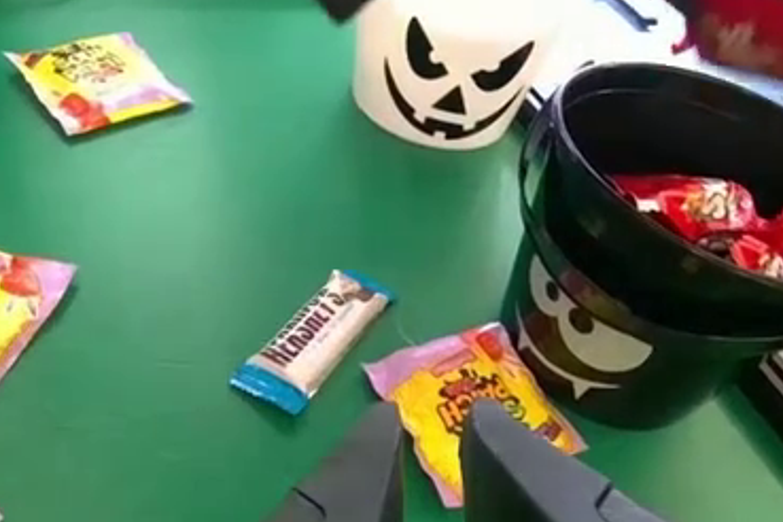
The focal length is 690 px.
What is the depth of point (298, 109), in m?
0.444
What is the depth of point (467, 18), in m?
0.372
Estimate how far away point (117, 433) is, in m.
0.269
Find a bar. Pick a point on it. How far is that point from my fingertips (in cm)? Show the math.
Where the fingertips would meet: at (441, 433), depth ≈ 10.9 cm
Bar: at (315, 338), depth ≈ 31.5 cm
Ahead = object depth − fingertip depth = 31.5 − 10.9 = 20.6 cm
Right of the fingertips ≈ -3.7 cm
Down from the fingertips ≈ -0.8 cm
Total distance = √(ahead² + right² + down²) = √(20.6² + (-3.7)² + (-0.8)²) = 20.9 cm
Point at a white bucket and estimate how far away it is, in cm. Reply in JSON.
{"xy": [457, 47], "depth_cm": 38.8}
